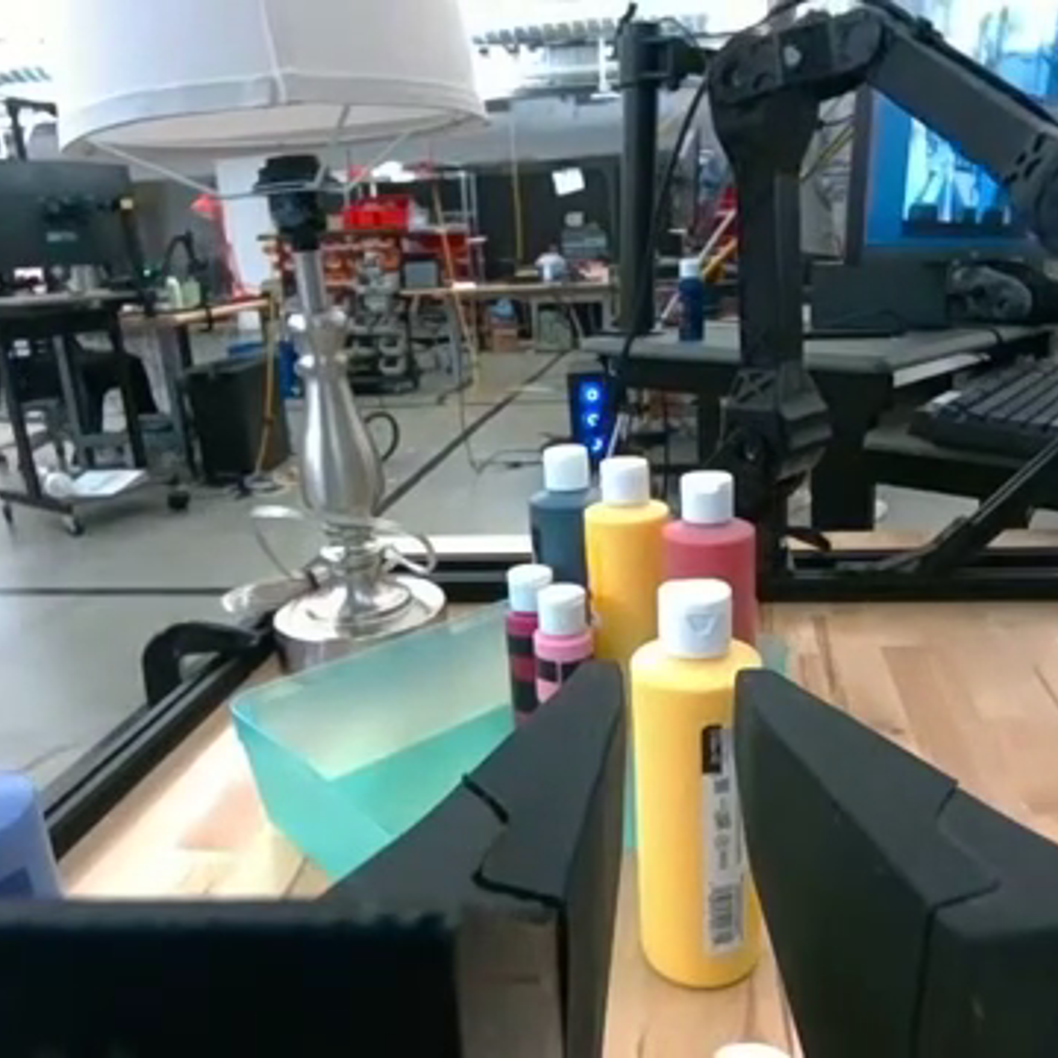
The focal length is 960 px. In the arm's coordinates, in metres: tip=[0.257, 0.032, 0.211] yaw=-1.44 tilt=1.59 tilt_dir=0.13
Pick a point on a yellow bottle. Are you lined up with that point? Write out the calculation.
Yellow bottle: at (695, 792)
Going straight down, the gripper lands: below the picture
Offset right in the picture ~ 0.019 m
Offset up in the picture ~ 0.205 m
Picture right, in the arm's axes = (cos(yaw), sin(yaw)) = (cos(-1.44), sin(-1.44)) = (0.130, -0.991)
Picture up, in the arm's axes = (-sin(yaw), cos(yaw)) = (0.991, 0.130)
Move = offset right * picture right + offset up * picture up = 0.019 * (0.130, -0.991) + 0.205 * (0.991, 0.130) = (0.206, 0.008) m
Target = tip + move = (0.257, 0.032) + (0.206, 0.008) = (0.463, 0.040) m
Distance to move = sqrt(0.206**2 + 0.008**2) = 0.206 m
Lined up (within 0.02 m)? 0.206 >= 0.02, so no
